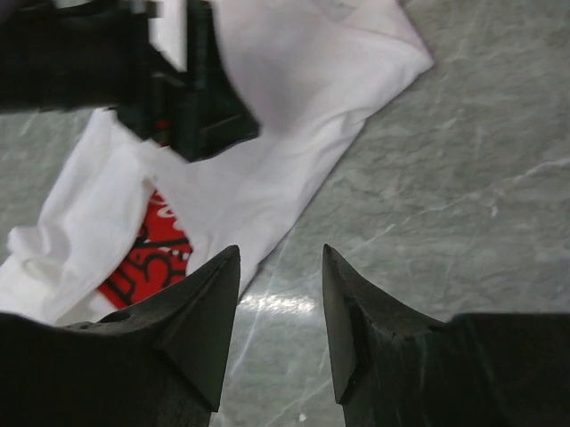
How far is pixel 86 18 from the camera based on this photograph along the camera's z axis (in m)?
0.21

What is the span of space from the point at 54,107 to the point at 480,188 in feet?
1.05

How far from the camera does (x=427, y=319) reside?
0.08m

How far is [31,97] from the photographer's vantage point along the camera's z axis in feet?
0.64

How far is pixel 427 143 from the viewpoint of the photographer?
0.31 metres

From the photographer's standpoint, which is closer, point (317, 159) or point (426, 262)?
point (426, 262)

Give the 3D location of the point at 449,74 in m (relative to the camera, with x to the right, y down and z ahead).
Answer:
(0.138, -0.121, 0.304)

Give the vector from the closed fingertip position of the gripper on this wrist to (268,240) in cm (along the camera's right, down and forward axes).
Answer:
(-1.8, 1.0, 19.9)

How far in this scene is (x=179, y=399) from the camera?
0.07 meters

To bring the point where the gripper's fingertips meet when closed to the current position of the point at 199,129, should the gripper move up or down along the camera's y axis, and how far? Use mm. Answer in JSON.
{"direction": "up", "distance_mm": 74}

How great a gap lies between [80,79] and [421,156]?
264mm

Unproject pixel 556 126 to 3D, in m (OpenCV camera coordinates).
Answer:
(0.216, -0.070, 0.283)

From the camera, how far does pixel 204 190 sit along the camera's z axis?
36.6 cm

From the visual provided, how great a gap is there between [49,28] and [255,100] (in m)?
0.19

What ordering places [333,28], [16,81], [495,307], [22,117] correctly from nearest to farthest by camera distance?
[16,81]
[495,307]
[333,28]
[22,117]

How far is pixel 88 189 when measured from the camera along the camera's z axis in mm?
405

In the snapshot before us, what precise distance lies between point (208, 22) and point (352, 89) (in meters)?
0.16

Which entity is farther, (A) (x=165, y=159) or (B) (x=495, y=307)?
(A) (x=165, y=159)

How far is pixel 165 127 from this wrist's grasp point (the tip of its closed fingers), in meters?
0.15

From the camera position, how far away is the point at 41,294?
1.390ft

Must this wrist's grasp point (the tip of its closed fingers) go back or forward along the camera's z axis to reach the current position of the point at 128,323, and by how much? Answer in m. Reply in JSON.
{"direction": "back", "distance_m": 0.079}

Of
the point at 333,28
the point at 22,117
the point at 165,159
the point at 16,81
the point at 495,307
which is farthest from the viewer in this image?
the point at 22,117

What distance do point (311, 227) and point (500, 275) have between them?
0.17 meters

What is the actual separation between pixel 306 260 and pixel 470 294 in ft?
0.48

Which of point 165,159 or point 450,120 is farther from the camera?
point 165,159

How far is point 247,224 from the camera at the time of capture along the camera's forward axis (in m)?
0.35

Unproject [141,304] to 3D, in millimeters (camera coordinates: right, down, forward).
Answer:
(-38, 23, 87)
